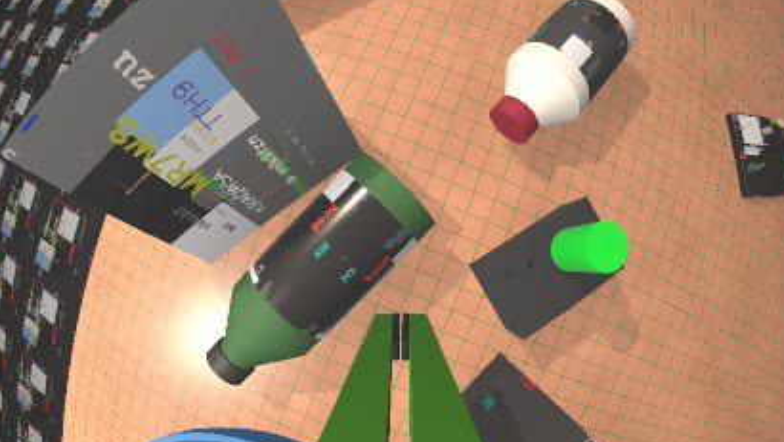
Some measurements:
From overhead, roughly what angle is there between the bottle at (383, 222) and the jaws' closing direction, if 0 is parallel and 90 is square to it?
about 46°

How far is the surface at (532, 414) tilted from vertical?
about 0°

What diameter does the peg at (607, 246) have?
about 2.5 cm

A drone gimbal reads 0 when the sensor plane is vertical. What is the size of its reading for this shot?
about 84°

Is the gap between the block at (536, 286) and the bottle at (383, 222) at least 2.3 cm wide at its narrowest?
yes

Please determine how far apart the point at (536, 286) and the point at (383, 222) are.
about 9.4 cm

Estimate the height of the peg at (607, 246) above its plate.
about 4.4 cm

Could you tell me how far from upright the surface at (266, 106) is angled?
about 19°

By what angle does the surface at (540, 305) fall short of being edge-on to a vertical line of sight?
about 90°

